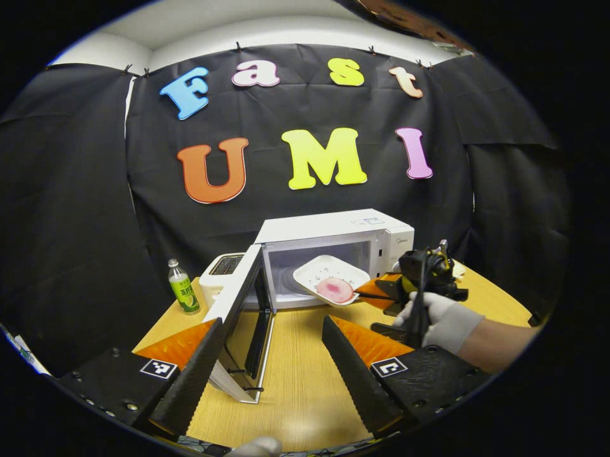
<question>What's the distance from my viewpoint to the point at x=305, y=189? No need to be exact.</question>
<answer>About 84 centimeters</answer>
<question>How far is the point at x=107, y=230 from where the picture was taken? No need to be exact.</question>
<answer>About 51 centimeters</answer>
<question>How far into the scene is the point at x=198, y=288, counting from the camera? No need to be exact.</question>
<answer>About 66 centimeters</answer>
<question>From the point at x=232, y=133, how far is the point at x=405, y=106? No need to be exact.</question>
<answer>About 88 centimeters</answer>
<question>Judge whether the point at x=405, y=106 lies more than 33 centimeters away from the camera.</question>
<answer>Yes</answer>
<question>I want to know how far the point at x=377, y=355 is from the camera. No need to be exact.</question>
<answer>About 9 centimeters</answer>
